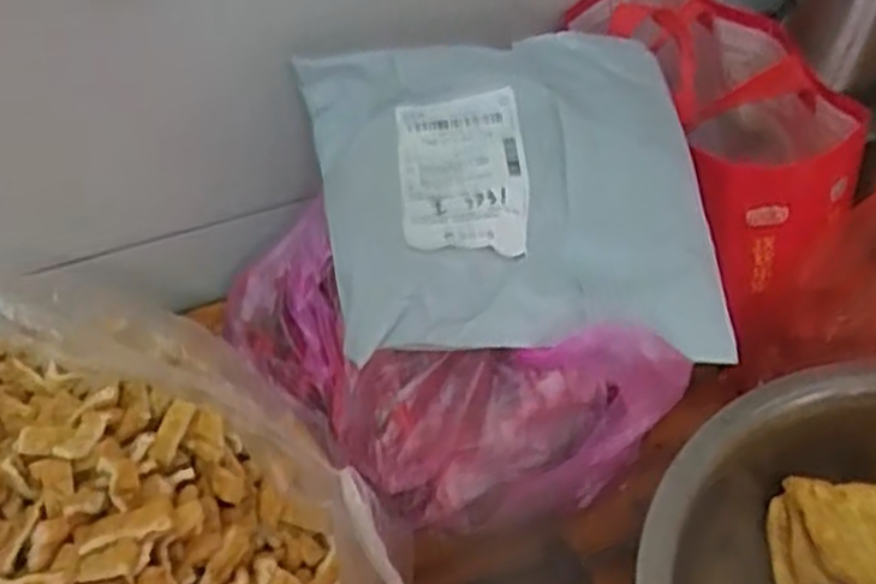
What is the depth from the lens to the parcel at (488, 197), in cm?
56.4
